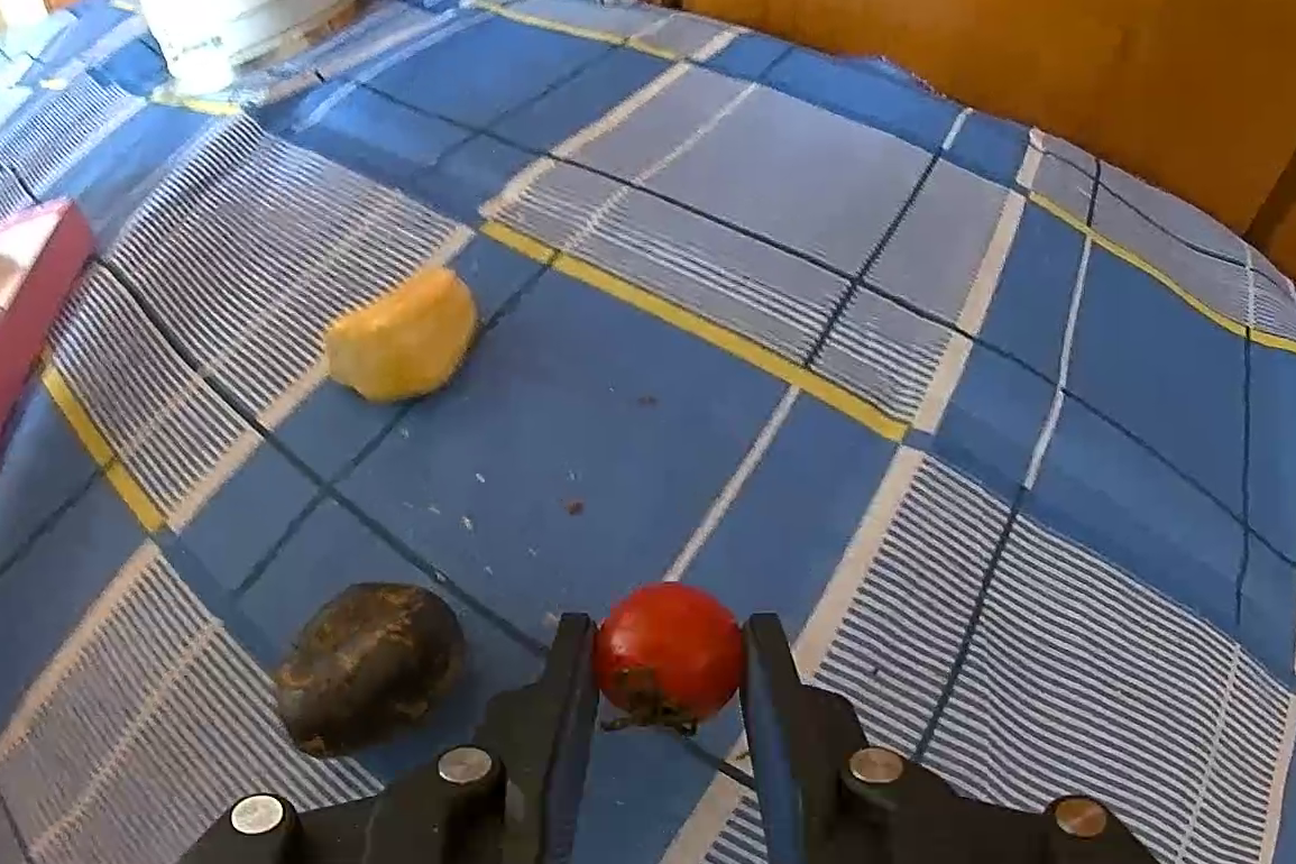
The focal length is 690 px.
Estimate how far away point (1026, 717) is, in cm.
15.5
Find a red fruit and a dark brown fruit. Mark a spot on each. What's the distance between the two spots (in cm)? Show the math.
Red fruit: pixel (667, 645), depth ≈ 10.9 cm
Dark brown fruit: pixel (374, 660), depth ≈ 12.4 cm
Offset in the image plane ≈ 5.9 cm
Depth offset = 12.4 − 10.9 = 1.5 cm
Total distance = √(offset in the image plane² + depth offset²) = √(5.9² + 1.5²) = 6.1 cm
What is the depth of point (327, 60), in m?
0.32
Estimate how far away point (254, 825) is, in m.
0.06
